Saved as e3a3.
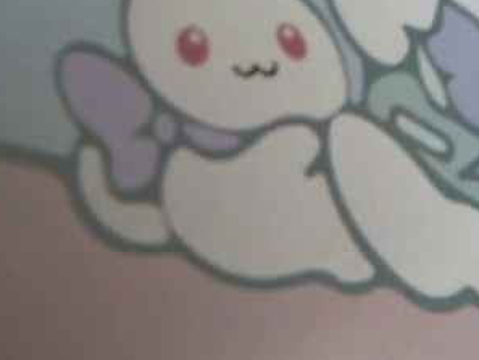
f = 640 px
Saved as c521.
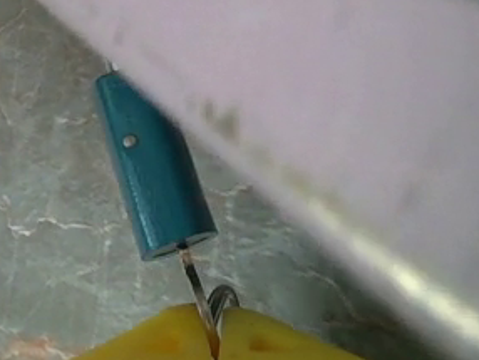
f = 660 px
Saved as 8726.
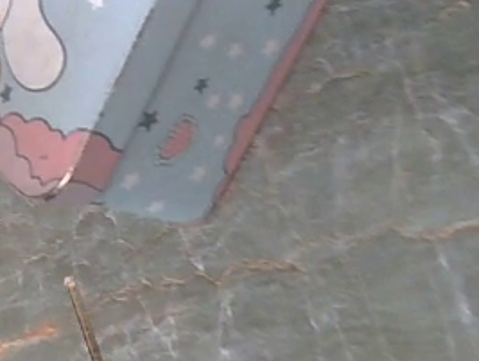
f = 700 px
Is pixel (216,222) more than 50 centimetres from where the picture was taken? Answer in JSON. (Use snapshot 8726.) {"result": false}
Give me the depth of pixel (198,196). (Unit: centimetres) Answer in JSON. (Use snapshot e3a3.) {"result_cm": 4.9}
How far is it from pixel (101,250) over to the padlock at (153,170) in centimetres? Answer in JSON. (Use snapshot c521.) {"result_cm": 6.9}
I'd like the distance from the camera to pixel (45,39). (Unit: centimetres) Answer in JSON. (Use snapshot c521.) {"result_cm": 18.3}
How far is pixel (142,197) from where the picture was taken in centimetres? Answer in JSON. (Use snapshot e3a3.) {"result_cm": 4.8}
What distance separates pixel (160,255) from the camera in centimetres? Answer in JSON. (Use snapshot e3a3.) {"result_cm": 4.7}
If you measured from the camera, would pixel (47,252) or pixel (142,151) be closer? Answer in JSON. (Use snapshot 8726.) {"result": "pixel (142,151)"}
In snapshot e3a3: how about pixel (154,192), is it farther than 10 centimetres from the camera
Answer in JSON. {"result": false}
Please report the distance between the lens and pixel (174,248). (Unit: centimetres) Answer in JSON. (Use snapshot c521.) {"result_cm": 9.0}
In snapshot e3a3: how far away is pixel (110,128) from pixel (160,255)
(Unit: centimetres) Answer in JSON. {"result_cm": 1.0}
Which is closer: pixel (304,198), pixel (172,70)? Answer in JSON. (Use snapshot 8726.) {"result": "pixel (172,70)"}
